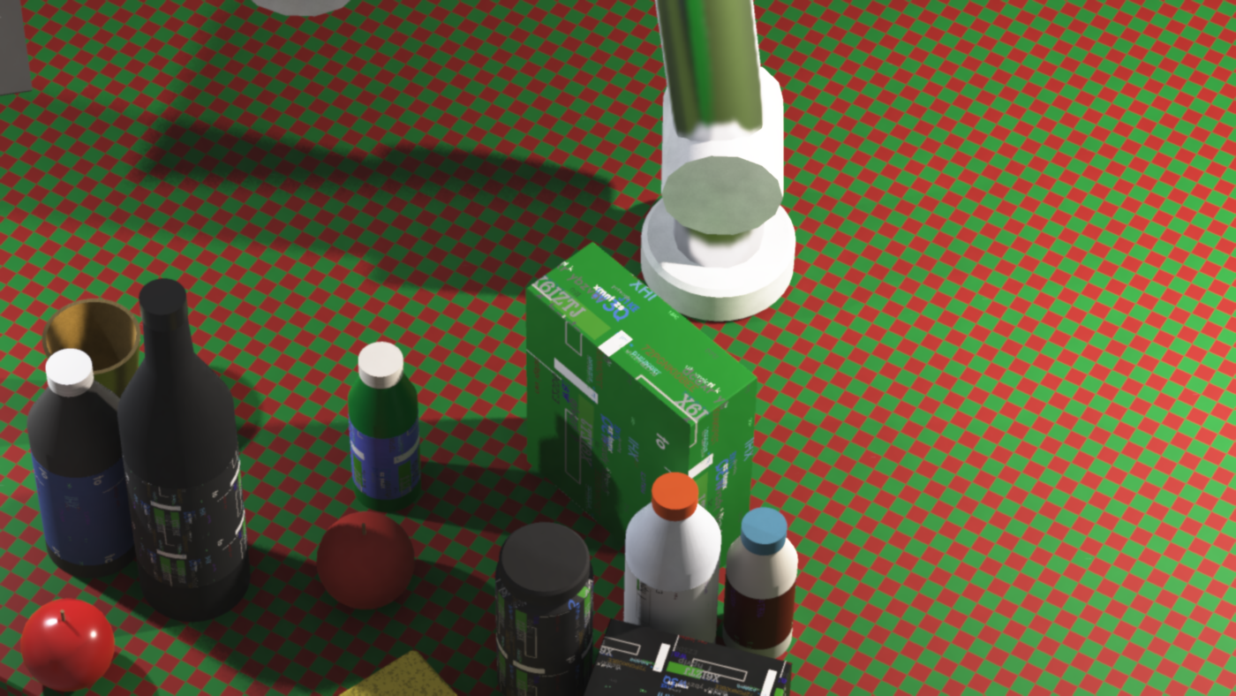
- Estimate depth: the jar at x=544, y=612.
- around 2.65 m
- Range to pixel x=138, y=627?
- around 2.79 m
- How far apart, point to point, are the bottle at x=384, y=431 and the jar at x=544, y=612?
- around 0.21 m
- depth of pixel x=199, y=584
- around 2.76 m
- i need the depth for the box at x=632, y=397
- around 2.70 m
